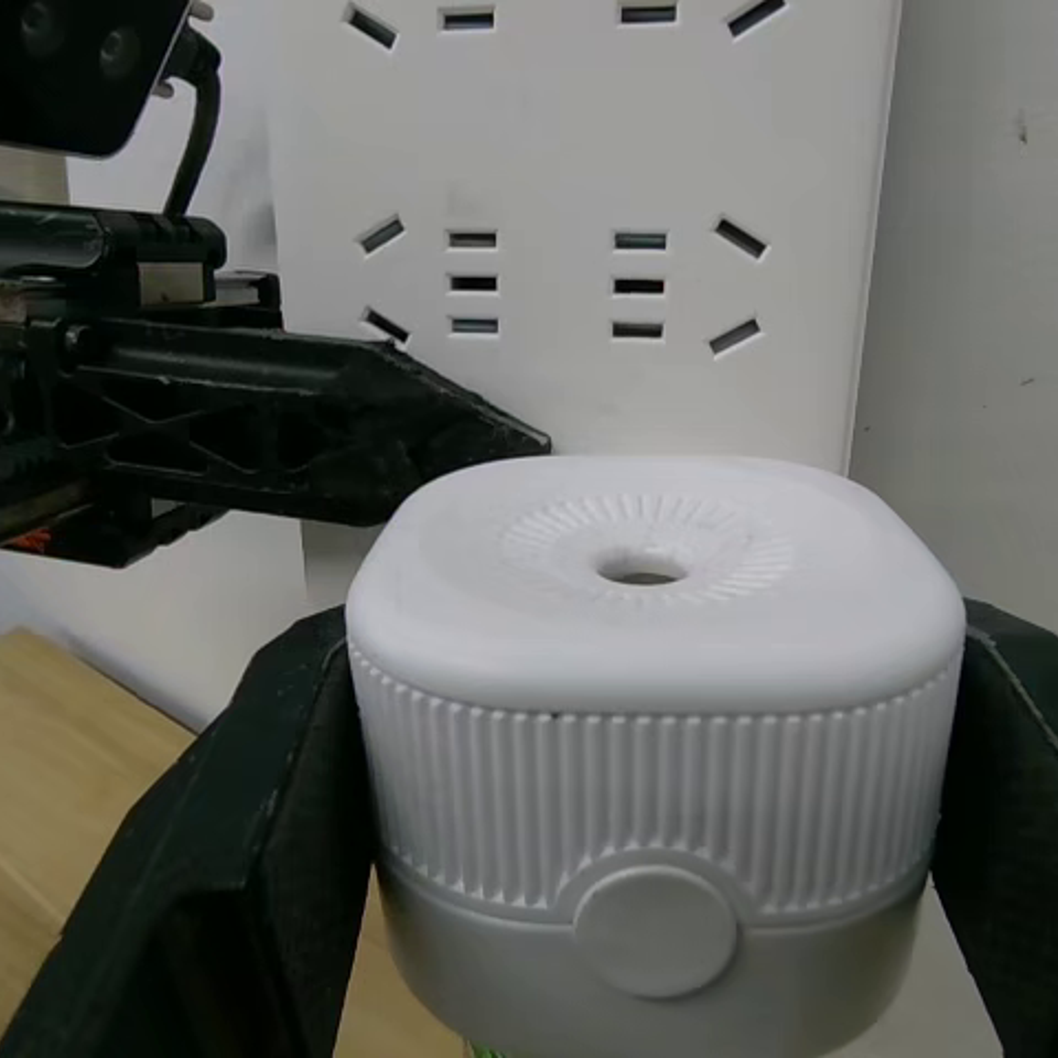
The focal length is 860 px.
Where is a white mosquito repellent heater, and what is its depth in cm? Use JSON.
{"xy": [649, 664], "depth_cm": 6.4}
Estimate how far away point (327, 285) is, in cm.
12.2
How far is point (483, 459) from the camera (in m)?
0.12
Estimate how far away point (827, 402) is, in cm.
11.5
